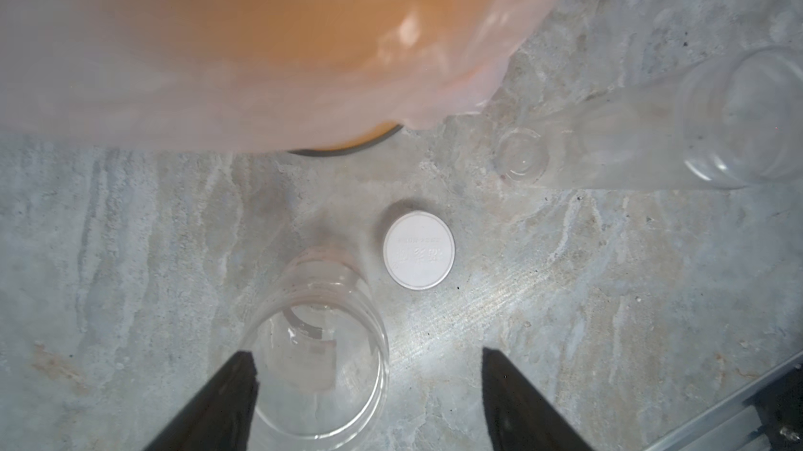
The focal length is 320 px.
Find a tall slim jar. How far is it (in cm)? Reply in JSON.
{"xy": [713, 122], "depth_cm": 12.8}
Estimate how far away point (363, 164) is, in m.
0.286
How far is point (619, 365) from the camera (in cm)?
30.7
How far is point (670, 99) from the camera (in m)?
0.138
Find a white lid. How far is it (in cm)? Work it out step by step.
Position in the image: (419, 249)
Opposite edges: (401, 215), (436, 285)
Size in pixels = sqrt((436 - 401)^2 + (285 - 215)^2) = 78 px
Physical size ≈ 6.4 cm
Distance = focal length * physical size / size in pixels = 320 * 6.4 / 78 = 26.3 cm
